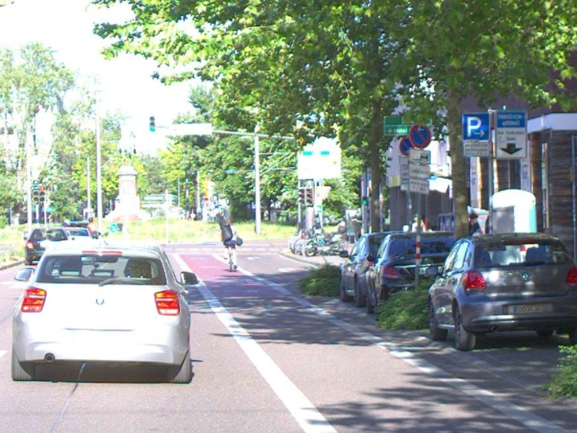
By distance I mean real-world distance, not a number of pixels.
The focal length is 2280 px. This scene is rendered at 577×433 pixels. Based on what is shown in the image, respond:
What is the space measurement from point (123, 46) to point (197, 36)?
2.97m

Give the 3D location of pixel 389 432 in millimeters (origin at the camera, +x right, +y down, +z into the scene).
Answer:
(818, 1742, 18556)

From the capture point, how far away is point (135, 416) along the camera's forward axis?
19.2 m

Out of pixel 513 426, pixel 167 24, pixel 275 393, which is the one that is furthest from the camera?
pixel 167 24

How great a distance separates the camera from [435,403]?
70.7 ft

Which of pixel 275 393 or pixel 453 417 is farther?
pixel 275 393

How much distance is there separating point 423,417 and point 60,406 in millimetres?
3270

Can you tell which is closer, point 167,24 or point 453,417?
point 453,417

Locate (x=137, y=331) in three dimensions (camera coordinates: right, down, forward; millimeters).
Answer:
(-1419, 1071, 21326)

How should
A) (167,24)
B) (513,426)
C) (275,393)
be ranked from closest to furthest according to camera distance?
(513,426) < (275,393) < (167,24)

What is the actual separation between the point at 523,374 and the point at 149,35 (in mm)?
11221

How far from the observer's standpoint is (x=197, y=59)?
32456 mm

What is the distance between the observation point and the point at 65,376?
2190 centimetres

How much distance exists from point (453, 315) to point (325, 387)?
26.0 feet

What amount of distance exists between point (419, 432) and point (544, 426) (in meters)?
1.28

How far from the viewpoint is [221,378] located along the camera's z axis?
24785 millimetres

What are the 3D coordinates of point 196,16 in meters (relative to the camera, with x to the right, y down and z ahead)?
(-1.42, -3.06, 35.18)

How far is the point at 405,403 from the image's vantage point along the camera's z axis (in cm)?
2141

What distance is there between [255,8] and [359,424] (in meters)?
16.2

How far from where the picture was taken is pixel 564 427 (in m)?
19.2

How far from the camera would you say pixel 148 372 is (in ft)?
70.4

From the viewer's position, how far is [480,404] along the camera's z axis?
21.5 meters
